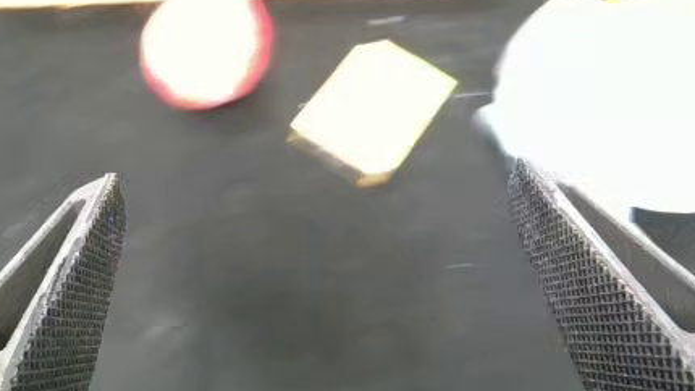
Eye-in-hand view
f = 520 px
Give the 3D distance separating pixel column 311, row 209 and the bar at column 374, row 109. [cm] 9.7
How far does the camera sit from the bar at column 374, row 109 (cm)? 38.4
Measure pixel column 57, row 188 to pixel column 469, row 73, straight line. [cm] 31.6
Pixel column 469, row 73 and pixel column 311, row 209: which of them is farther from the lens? pixel column 469, row 73
